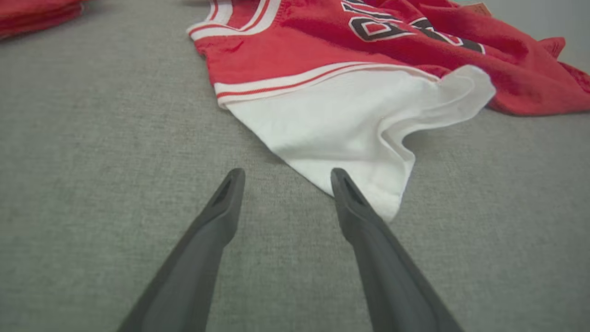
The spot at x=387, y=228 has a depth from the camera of 73 millimeters.
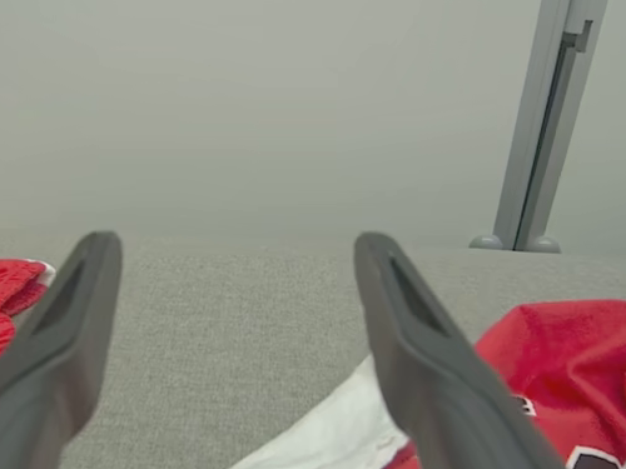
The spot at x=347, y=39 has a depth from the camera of 674 millimeters.
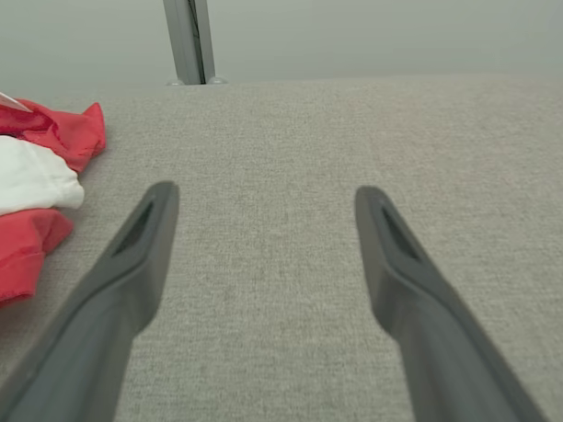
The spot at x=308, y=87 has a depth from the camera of 412 millimeters.
